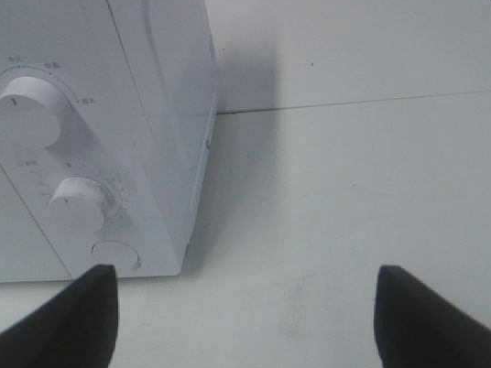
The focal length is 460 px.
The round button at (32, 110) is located 18 centimetres from the end effector's fingertips.
